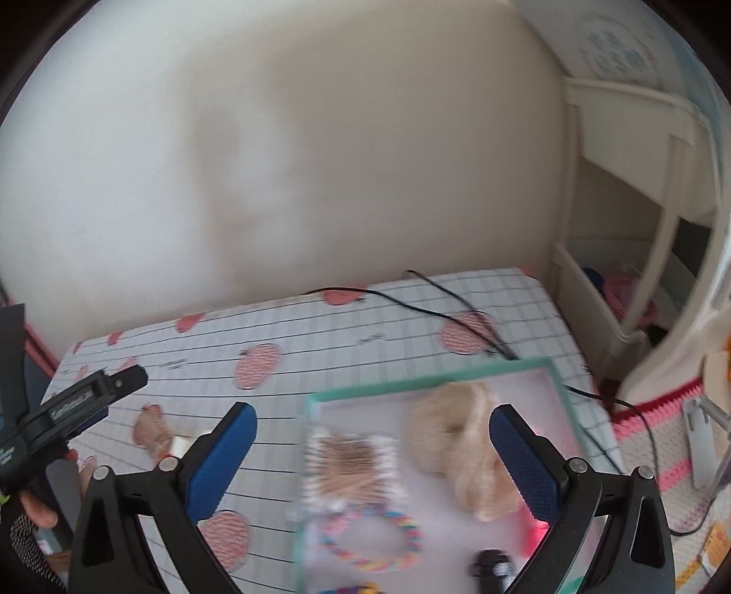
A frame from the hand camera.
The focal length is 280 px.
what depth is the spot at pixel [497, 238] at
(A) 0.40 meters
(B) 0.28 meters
A
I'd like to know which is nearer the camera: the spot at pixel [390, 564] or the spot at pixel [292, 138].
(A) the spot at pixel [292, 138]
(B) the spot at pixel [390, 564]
B
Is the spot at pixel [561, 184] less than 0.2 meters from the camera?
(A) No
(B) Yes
A
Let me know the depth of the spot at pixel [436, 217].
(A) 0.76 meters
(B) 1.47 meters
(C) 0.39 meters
C
